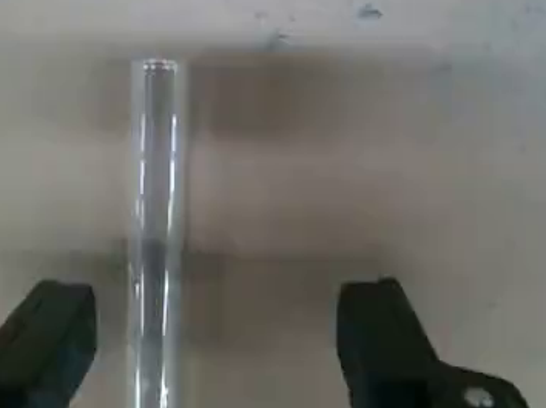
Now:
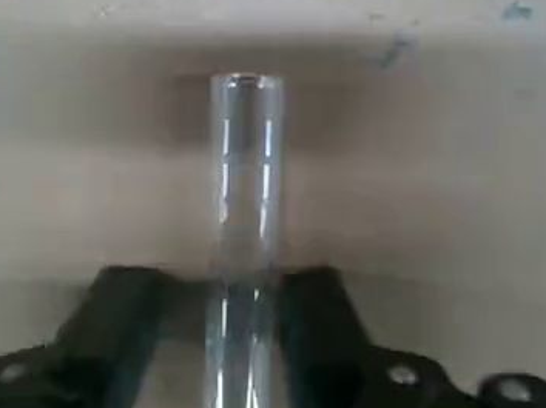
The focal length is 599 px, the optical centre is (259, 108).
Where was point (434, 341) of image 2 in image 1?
[317, 273]
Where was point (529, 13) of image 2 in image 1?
[379, 14]
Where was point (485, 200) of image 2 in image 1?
[352, 160]
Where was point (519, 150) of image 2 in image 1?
[377, 119]
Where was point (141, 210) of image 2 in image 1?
[79, 173]
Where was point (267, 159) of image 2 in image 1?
[179, 130]
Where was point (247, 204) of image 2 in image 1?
[164, 166]
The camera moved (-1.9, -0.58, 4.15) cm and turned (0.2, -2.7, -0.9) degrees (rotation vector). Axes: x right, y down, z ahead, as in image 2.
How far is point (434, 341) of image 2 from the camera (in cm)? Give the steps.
In image 1: (317, 273)
Lens distortion: small
Without the rotation = (317, 273) rotated by (-0.2, 2.7, 0.9) degrees = (343, 277)
Disparity in x = 343 - 434 = -91 px
Pixels from centre = 343 - 259 = 84 px
Depth = (focal length * move right - pixels from centre * move ahead) / disparity = (599 * (-1.9) - 84 * 4.15) / (-91) = (-1138.1 - 348.6) / (-91) = -1486.7 / (-91) = 16.3 cm
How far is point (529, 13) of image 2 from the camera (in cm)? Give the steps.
In image 1: (379, 14)
Lens distortion: small
Without the rotation = (379, 14) rotated by (-0.2, 2.7, 0.9) degrees = (410, 17)
Disparity in x = 410 - 529 = -119 px
Pixels from centre = 410 - 259 = 151 px
Depth = (focal length * move right - pixels from centre * move ahead) / disparity = (599 * (-1.9) - 151 * 4.15) / (-119) = (-1138.1 - 626.65) / (-119) = -1764.75 / (-119) = 14.8 cm
